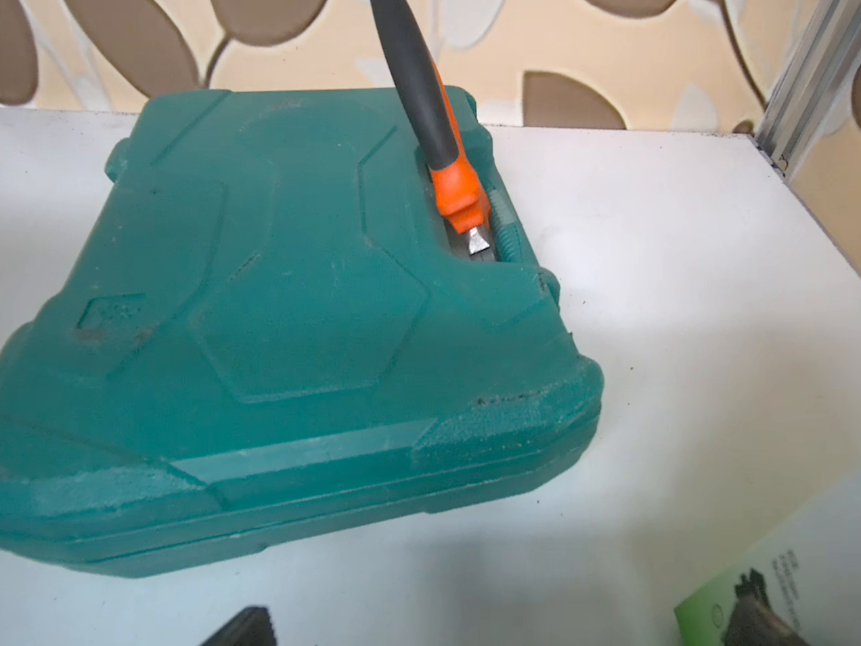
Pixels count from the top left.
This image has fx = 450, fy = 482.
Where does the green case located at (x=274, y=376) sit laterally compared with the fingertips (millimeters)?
68 left
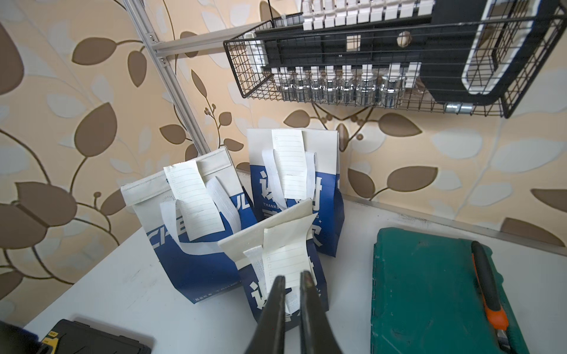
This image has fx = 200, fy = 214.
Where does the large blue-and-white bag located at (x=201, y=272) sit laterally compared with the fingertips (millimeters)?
178 left
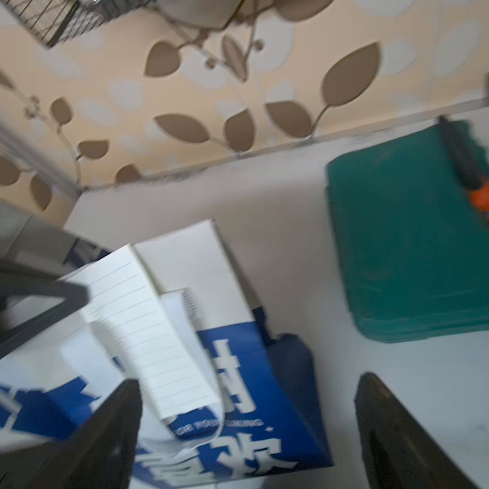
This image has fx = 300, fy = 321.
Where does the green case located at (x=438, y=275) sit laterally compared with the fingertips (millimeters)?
193 right
